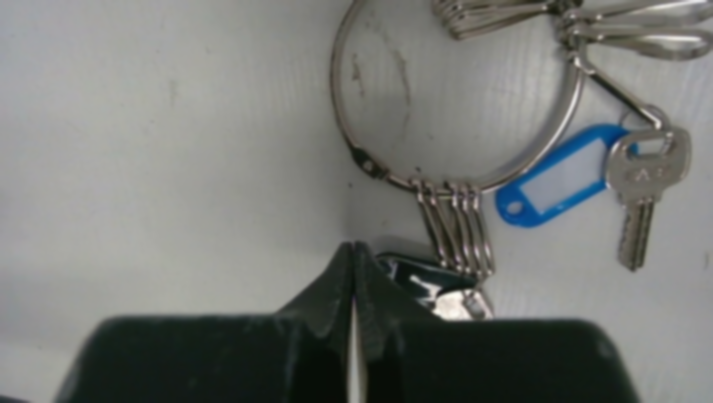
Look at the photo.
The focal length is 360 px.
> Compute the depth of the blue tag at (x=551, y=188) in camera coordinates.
approximately 5.1 in
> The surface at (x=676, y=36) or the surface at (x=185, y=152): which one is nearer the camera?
the surface at (x=676, y=36)
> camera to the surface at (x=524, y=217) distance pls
approximately 5.3 in
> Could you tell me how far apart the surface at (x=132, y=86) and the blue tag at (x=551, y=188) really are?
approximately 6.8 in
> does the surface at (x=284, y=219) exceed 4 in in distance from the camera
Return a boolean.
true
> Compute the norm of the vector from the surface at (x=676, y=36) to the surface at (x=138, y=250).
approximately 9.3 in
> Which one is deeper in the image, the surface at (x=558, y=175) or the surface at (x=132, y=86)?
the surface at (x=132, y=86)
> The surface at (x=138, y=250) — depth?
approximately 7.4 in
